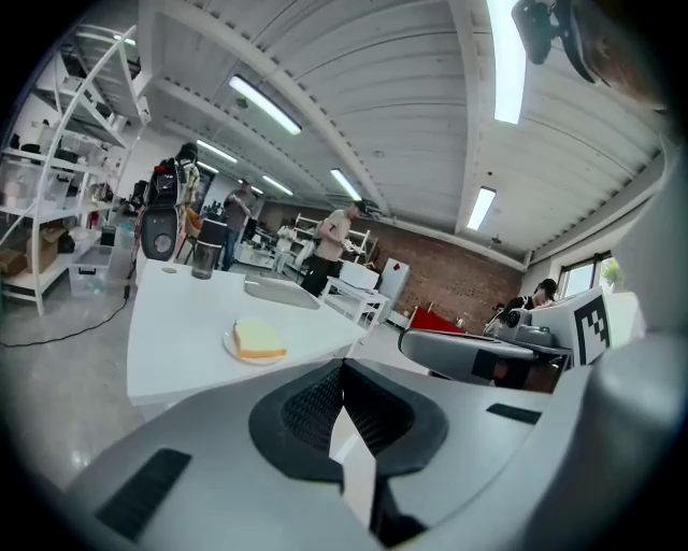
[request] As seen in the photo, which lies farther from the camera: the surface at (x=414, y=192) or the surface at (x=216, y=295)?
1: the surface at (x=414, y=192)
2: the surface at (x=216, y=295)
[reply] 1
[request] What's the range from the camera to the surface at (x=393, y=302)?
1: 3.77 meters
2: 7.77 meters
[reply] 1
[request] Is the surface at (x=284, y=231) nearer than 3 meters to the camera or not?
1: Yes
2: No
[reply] 2
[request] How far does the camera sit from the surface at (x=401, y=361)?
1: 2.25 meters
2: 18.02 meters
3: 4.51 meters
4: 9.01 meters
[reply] 1
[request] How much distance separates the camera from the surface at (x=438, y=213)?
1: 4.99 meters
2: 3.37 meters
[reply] 2
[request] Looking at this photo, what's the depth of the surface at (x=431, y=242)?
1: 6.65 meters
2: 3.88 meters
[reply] 2
